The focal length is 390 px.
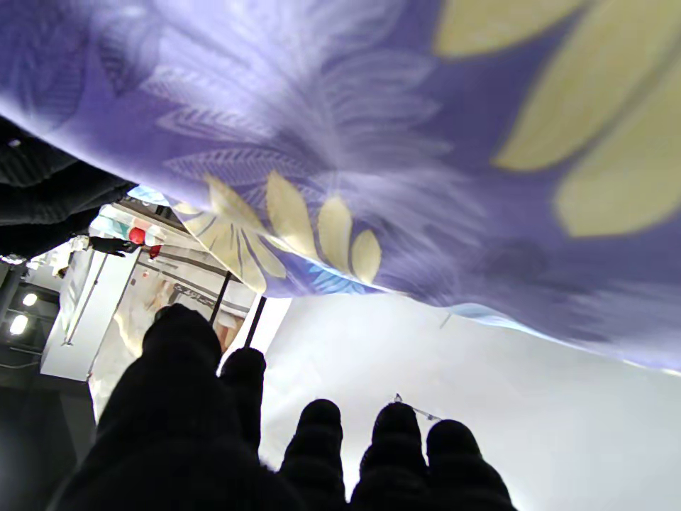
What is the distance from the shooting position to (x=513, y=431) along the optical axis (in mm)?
560

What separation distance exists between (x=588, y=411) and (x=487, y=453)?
0.460 ft

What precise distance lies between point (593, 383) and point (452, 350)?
192 millimetres

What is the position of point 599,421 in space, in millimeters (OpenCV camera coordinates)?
(328, 213, 524)

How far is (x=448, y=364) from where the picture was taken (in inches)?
25.94

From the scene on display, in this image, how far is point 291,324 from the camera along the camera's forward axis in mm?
910

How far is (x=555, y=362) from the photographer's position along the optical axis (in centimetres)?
57.7

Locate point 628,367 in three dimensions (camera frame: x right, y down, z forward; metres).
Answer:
(0.369, 0.146, 0.536)

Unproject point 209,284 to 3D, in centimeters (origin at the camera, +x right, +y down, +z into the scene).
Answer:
(-58.4, 13.1, 166.6)

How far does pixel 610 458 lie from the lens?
0.51 m

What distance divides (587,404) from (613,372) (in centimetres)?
5.4

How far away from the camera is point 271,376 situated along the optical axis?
89.2 centimetres

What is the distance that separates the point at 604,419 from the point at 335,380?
1.421 feet

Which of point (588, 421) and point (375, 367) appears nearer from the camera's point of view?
point (588, 421)

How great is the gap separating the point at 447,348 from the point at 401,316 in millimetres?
109

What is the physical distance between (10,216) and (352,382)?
0.67 metres

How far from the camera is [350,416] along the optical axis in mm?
722

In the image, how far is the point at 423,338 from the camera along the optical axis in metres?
0.71

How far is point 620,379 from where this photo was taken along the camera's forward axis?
534 millimetres
